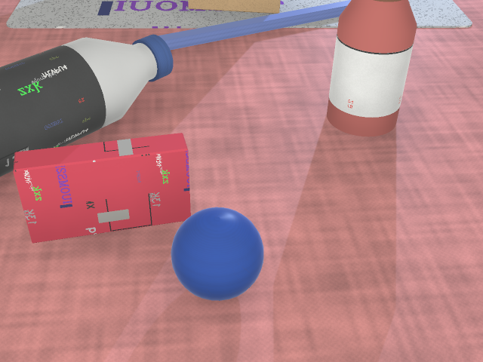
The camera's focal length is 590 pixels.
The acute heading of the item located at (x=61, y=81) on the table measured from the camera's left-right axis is 48 degrees.
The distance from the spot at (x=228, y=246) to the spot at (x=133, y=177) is 7.1 cm.
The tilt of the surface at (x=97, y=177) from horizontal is 90 degrees.
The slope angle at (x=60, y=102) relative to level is 64 degrees.
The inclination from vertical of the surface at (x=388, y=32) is 29 degrees.
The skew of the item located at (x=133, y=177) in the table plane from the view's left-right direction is 14 degrees.
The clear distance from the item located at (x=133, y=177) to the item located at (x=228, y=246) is 2.8 cm.
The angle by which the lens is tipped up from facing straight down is 52 degrees.
